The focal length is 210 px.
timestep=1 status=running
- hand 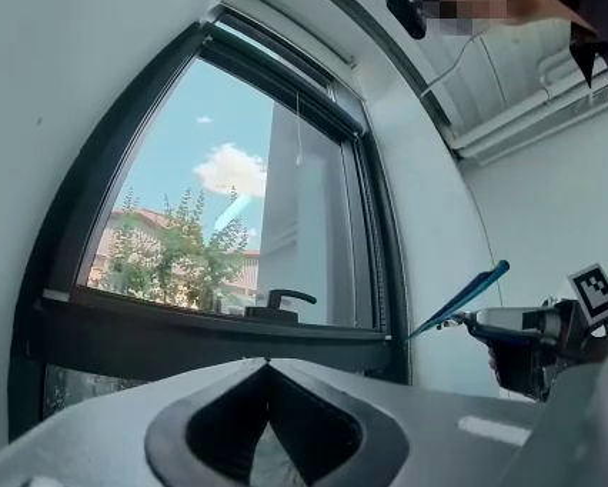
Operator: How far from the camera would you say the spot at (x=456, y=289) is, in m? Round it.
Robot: 0.51
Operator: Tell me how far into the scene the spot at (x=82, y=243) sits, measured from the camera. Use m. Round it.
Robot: 0.17
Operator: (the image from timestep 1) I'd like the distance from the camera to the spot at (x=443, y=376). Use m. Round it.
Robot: 0.46
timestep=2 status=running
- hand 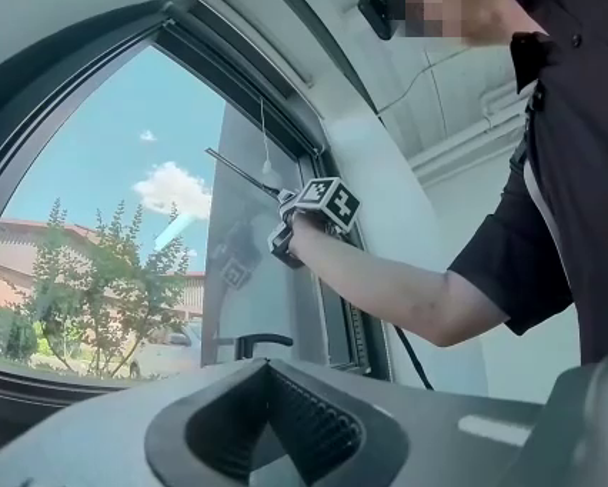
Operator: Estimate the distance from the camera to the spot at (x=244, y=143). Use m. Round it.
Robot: 0.61
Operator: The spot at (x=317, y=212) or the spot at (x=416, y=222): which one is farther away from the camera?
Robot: spot at (x=416, y=222)
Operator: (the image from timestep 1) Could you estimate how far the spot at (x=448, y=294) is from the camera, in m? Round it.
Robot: 0.52
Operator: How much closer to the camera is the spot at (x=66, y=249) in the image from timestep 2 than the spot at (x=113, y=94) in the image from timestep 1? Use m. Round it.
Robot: 0.03
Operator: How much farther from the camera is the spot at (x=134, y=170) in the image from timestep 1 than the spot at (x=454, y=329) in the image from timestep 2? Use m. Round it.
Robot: 0.10
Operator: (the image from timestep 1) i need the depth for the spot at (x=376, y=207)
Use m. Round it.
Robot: 0.72
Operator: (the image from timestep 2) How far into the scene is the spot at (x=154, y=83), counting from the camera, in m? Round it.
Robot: 0.37
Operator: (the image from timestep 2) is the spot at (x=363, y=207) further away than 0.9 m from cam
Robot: no
